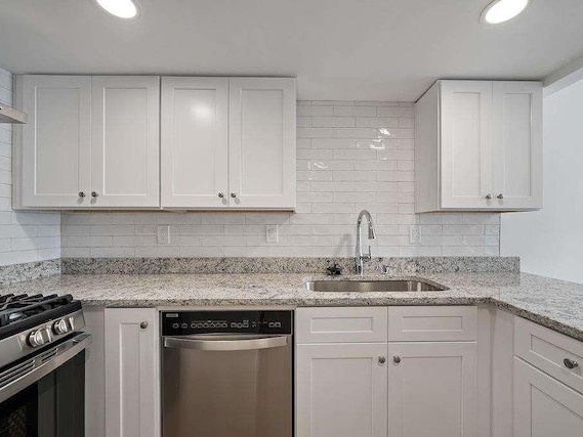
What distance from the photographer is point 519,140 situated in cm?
201

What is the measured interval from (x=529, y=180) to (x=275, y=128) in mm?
1578

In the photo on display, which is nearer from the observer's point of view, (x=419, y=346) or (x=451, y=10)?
(x=451, y=10)

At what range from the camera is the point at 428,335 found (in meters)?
1.64

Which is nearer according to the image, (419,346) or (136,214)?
(419,346)

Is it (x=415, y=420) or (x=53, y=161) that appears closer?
(x=415, y=420)

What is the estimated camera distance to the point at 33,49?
5.73ft

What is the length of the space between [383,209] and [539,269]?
122 centimetres

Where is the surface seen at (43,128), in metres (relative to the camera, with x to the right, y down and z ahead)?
(-1.47, -0.53, 2.01)

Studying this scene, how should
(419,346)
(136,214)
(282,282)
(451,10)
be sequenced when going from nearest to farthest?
(451,10) < (419,346) < (282,282) < (136,214)

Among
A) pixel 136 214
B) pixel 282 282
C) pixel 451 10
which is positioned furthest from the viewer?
pixel 136 214

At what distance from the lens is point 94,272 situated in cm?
231

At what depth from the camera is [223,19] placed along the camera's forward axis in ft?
4.87

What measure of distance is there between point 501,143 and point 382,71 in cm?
85

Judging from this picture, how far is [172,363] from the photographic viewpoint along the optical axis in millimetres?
1634

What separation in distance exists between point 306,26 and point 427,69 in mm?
813

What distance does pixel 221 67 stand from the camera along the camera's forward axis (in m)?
1.92

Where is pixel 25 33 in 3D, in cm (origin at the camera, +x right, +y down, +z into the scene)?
(-126, -88, 161)

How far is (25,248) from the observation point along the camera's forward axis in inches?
81.6

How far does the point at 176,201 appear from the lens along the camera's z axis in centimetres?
201

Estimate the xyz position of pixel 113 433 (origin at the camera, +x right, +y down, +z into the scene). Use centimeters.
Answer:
(-84, 102, 160)

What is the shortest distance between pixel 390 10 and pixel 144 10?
104cm

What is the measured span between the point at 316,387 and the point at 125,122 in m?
1.83
